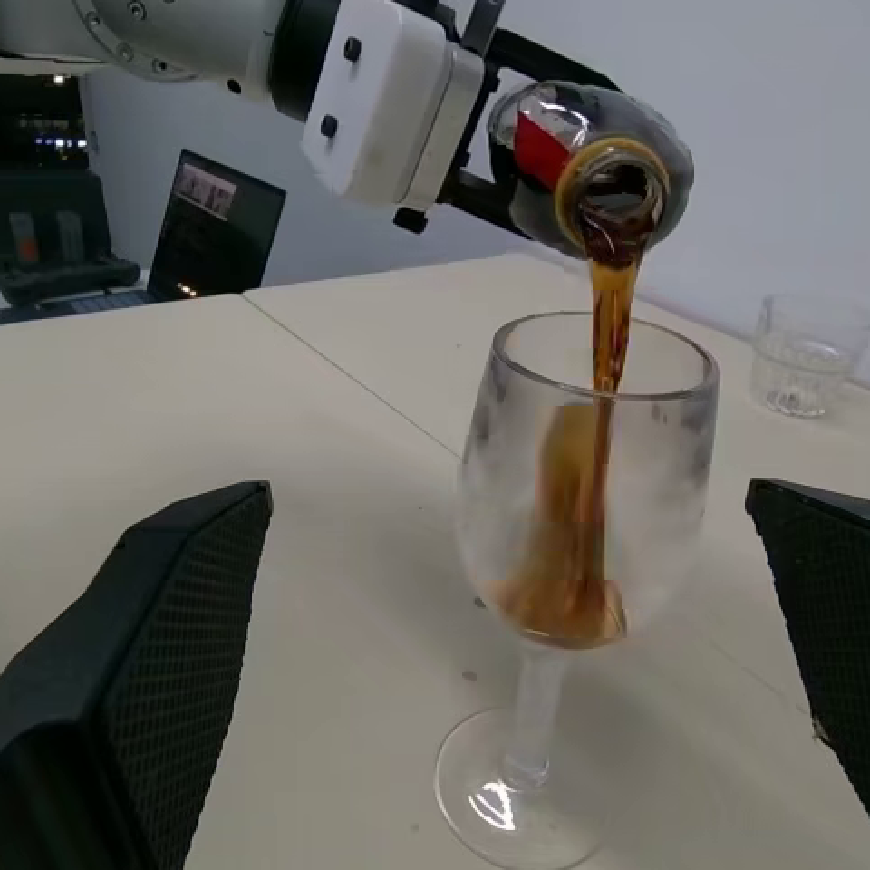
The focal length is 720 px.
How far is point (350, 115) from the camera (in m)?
0.177
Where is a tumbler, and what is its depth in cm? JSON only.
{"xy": [811, 354], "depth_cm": 55.0}
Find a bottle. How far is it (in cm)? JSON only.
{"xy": [588, 160], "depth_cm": 18.0}
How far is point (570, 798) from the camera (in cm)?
25.4
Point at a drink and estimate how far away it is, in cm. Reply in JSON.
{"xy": [599, 345], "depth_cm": 19.7}
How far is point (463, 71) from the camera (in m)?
0.174
